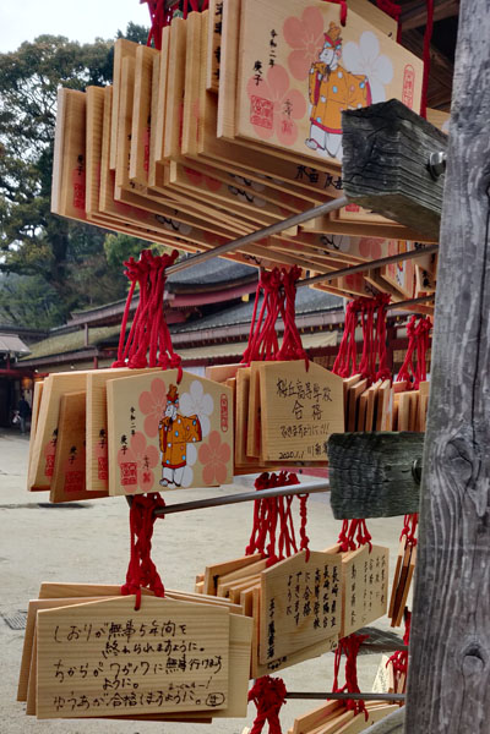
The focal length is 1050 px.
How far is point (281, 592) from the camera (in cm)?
76.3
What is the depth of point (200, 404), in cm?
71.2
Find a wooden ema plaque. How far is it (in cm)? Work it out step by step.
Location: (105, 591)
Endpoints: (27, 625), (248, 662)
Apparent span = √((248 - 27)² + (662 - 625)²) = 224 px
Physical span ≈ 14.5 cm
Depth = focal length · physical span / apparent span = 1050 · 14.5 / 224 = 68.0 cm
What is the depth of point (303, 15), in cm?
59.1
